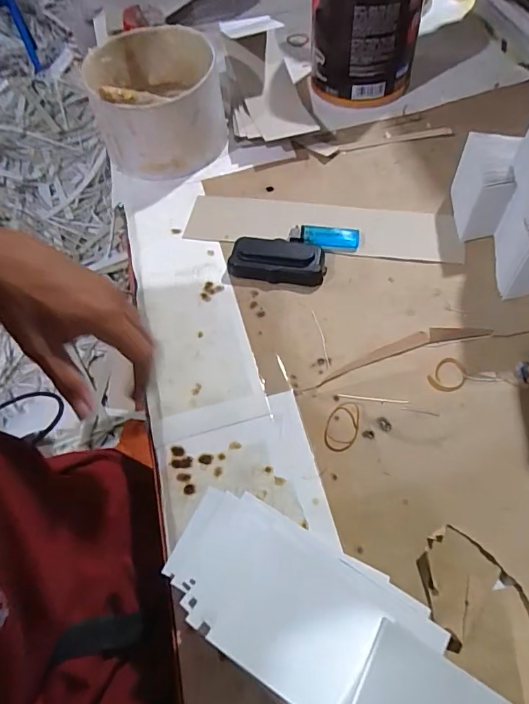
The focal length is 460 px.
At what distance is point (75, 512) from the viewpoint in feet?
1.539

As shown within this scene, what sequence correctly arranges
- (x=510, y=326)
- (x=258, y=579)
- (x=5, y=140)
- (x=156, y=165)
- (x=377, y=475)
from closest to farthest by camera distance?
(x=258, y=579)
(x=377, y=475)
(x=510, y=326)
(x=156, y=165)
(x=5, y=140)

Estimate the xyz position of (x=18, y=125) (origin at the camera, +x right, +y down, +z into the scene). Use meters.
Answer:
(-0.869, -0.799, 1.607)

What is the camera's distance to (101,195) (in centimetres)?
153.4

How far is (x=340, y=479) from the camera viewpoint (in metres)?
0.401

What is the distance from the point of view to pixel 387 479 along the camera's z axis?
0.397 meters

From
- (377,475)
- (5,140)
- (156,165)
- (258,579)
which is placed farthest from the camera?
(5,140)

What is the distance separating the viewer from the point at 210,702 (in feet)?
1.070

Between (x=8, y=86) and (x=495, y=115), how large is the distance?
191.7 centimetres

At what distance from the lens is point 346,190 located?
0.583m

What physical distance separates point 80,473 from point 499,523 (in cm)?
40.7

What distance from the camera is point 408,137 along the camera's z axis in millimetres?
625

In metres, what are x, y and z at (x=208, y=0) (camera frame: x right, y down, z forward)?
(-0.098, -0.617, 0.797)

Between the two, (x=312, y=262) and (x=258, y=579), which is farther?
(x=312, y=262)

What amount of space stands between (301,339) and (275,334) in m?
0.029

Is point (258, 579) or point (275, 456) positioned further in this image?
point (275, 456)

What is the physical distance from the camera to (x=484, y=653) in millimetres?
326

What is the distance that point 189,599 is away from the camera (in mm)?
315

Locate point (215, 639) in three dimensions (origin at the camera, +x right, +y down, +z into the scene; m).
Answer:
(-0.030, 0.176, 0.278)

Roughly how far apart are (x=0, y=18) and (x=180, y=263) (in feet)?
7.958

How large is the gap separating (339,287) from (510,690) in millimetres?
375

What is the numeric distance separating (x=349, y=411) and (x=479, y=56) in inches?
24.68

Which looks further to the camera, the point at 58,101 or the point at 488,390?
the point at 58,101
